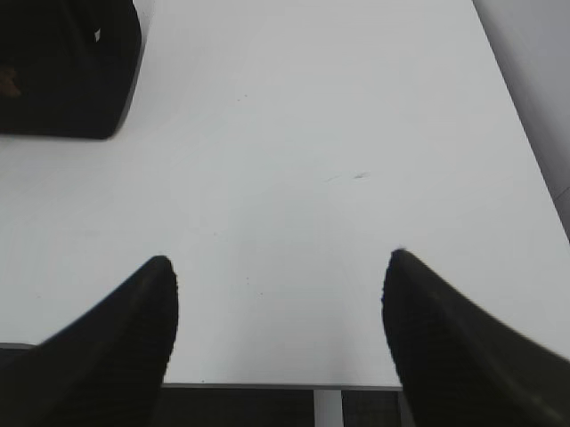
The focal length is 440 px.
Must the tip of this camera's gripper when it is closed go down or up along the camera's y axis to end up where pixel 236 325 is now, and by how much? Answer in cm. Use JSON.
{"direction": "down", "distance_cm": 7.0}

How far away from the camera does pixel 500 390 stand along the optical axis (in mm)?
63

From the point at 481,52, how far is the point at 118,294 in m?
0.529

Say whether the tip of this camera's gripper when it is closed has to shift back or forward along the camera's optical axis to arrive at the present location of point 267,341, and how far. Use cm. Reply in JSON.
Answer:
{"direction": "forward", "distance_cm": 20.1}

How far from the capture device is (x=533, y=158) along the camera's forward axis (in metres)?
0.433

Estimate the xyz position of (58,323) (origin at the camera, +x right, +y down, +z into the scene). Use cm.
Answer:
(-16.6, 9.2, 31.9)

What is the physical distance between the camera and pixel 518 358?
72mm

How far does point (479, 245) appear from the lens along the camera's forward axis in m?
0.377

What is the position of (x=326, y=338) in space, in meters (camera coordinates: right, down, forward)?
(0.029, 0.105, 0.326)

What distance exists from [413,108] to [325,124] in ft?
0.322

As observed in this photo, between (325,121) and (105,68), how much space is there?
0.684 ft

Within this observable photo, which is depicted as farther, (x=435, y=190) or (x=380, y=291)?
(x=435, y=190)

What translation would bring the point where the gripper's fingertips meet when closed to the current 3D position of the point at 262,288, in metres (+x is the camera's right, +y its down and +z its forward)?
(-0.018, 0.047, 0.222)

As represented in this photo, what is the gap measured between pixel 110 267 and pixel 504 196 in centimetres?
34.9

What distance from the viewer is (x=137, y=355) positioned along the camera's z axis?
9.0 cm

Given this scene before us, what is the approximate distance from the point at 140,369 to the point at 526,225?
38.6cm

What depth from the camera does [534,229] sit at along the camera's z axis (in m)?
0.389

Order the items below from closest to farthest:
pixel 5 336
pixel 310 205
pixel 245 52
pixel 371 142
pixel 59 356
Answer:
pixel 59 356, pixel 5 336, pixel 310 205, pixel 371 142, pixel 245 52

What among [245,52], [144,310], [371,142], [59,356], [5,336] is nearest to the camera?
[59,356]

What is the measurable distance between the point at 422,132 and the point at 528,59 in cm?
17.9

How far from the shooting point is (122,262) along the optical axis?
0.347 metres

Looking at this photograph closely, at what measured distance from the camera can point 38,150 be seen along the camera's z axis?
0.399m

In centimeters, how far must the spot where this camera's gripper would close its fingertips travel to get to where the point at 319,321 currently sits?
22.4

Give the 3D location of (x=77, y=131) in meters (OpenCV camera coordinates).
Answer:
(-0.192, -0.060, 0.402)

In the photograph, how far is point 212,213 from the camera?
1.234 ft

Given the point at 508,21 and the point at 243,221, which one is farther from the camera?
the point at 508,21
